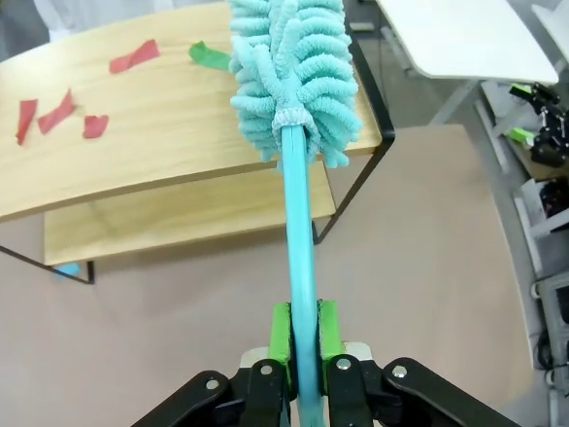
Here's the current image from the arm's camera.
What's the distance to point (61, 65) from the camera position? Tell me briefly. Roughly 0.28 meters from the viewpoint.
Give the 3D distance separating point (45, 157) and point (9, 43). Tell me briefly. About 2.67 meters.
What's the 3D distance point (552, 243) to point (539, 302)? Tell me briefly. Estimated: 0.41 meters.
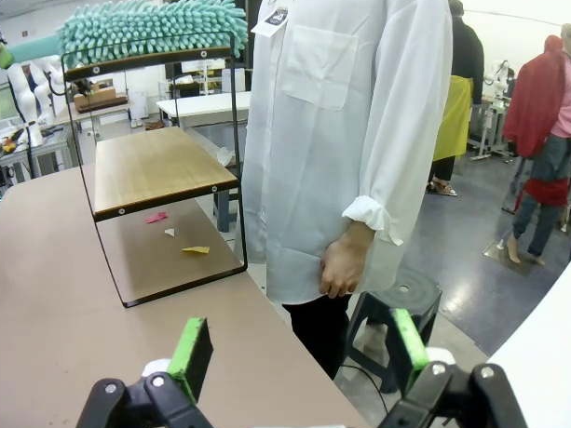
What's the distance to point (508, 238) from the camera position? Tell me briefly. Roughly 1.96 meters from the viewpoint.
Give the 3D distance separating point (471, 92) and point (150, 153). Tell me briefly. About 2.65 meters.
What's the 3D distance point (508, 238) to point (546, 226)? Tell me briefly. Estimated: 0.32 meters.
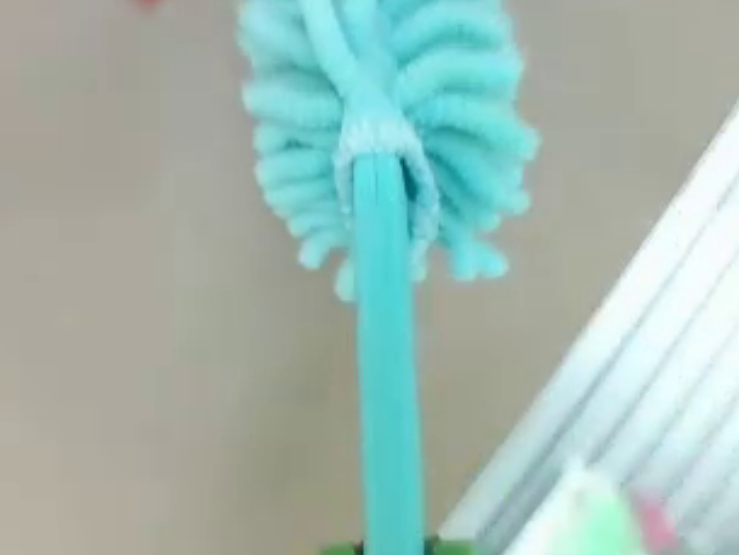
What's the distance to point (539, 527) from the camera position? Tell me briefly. Roughly 0.56 meters from the viewpoint.
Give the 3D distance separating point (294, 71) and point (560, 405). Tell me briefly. About 0.42 meters.
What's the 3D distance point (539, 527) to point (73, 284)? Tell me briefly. Estimated: 0.34 meters.
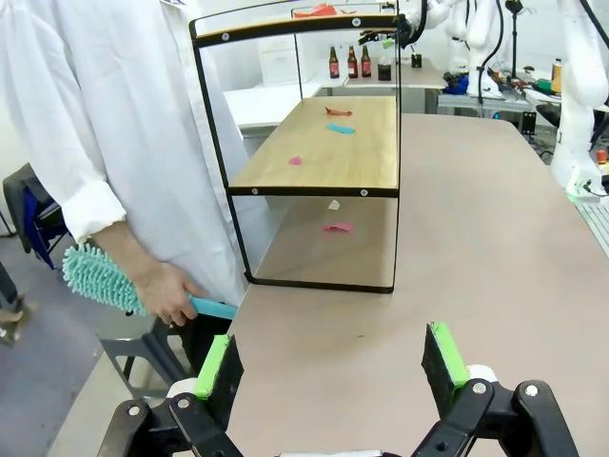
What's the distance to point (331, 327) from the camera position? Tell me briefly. Roughly 0.42 meters from the viewpoint.
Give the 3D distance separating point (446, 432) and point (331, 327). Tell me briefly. About 0.35 meters.
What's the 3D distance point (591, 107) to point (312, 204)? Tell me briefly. Estimated: 0.82 meters.
